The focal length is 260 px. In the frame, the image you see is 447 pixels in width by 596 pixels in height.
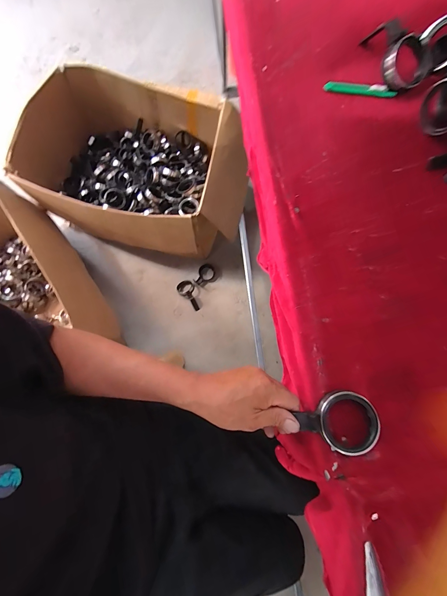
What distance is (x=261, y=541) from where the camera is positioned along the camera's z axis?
1.660ft

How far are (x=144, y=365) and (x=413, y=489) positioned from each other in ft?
1.17

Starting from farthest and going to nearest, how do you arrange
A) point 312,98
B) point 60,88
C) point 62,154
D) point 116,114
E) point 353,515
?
point 62,154 → point 116,114 → point 60,88 → point 312,98 → point 353,515

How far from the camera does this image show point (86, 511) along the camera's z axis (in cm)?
30.3

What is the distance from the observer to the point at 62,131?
1065 mm

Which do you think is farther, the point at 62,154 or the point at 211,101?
the point at 62,154

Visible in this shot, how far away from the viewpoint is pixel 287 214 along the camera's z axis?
0.41m

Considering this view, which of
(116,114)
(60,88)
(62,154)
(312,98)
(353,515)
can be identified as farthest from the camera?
(62,154)

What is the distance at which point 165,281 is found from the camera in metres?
1.09

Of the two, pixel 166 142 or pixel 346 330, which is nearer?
pixel 346 330

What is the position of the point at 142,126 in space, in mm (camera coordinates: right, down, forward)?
(-331, -703, 1077)

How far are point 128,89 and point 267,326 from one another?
100.8cm

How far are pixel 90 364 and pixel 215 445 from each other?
0.24 meters

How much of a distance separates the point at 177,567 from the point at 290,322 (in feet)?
1.33

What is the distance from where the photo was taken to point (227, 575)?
17.67 inches

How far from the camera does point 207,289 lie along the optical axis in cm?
110.1

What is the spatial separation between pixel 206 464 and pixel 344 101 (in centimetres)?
65.4

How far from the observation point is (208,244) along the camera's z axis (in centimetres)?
99.3

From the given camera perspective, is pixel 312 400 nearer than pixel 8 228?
Yes

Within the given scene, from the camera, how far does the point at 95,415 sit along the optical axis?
1.158ft

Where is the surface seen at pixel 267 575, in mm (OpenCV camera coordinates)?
(84, 524, 496)

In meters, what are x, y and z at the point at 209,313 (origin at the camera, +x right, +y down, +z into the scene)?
(-0.059, 0.062, 1.068)

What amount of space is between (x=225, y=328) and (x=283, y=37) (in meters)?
0.83
